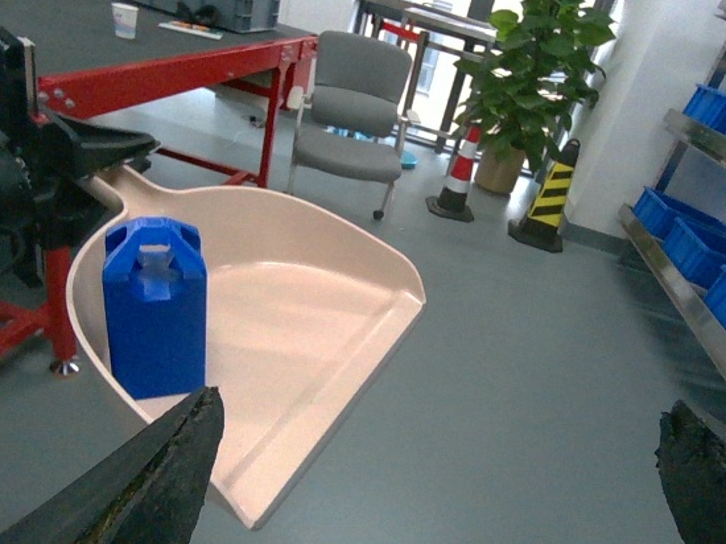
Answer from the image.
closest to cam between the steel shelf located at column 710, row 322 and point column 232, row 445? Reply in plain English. In the depth comparison of the steel shelf located at column 710, row 322 and point column 232, row 445, the closer one is point column 232, row 445.
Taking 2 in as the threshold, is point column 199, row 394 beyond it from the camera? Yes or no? yes
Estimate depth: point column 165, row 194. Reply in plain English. Measured from the camera, point column 165, row 194 is 35.8 cm away.
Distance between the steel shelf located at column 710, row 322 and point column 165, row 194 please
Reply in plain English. Taking depth into account, the steel shelf located at column 710, row 322 and point column 165, row 194 are 213.6 cm apart.
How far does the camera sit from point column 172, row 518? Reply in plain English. The distance from the camera to point column 172, row 518 is 8.2 cm.
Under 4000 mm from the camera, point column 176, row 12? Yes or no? yes
